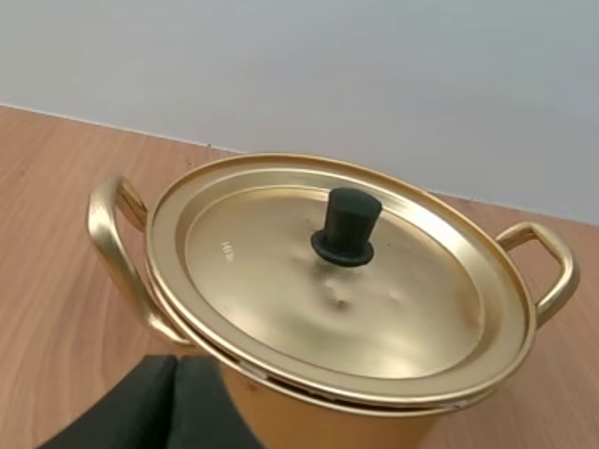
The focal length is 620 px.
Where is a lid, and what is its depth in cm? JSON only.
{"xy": [326, 274], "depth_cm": 25.3}
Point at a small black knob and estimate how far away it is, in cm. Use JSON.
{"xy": [341, 243], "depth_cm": 25.9}
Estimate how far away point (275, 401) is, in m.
0.212
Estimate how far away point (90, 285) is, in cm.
33.3
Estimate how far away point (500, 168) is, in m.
0.487
